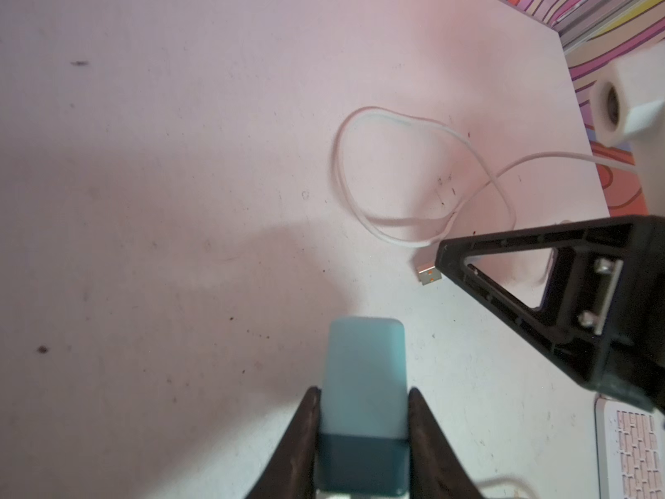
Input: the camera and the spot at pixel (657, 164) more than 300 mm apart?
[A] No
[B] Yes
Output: A
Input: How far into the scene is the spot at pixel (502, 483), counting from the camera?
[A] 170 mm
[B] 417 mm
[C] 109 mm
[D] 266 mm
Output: A
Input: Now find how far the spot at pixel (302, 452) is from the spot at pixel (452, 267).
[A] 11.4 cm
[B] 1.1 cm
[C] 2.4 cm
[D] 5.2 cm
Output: A
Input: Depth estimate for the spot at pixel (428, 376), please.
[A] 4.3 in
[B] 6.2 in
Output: B
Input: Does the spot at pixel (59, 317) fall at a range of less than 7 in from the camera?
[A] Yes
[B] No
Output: A
